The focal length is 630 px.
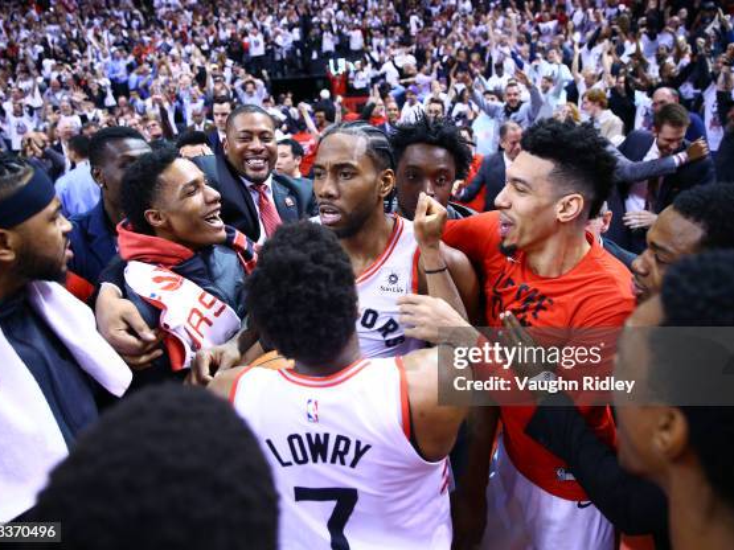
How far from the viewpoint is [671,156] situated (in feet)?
16.2

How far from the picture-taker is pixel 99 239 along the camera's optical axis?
134 inches

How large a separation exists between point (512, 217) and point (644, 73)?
28.4 ft

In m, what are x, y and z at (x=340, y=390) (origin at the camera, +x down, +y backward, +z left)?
(0.29, -1.61, 0.07)

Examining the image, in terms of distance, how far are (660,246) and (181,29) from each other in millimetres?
23620

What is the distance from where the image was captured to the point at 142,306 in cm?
226

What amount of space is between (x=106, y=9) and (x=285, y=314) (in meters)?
26.4

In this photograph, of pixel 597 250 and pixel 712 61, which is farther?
pixel 712 61

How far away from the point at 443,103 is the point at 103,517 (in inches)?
457

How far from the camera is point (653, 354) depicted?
126 centimetres

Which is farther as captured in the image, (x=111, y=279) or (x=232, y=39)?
(x=232, y=39)

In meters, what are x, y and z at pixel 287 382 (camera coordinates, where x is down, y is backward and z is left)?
(0.28, -1.64, 0.21)

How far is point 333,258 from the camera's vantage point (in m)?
1.66

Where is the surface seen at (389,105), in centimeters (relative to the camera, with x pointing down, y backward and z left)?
(-280, -1038, -37)

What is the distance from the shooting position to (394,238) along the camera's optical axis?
264cm

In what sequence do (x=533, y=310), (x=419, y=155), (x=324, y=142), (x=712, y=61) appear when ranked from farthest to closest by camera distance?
(x=712, y=61) > (x=419, y=155) > (x=324, y=142) > (x=533, y=310)

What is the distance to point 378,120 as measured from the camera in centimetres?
1082

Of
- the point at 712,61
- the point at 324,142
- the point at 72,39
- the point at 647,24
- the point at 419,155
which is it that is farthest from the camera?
the point at 72,39

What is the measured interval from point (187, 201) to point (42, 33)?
2311 cm

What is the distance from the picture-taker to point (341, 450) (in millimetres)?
1612

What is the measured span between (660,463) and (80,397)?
5.17 ft

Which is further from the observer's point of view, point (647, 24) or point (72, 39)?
point (72, 39)

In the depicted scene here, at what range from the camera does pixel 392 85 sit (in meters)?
16.5
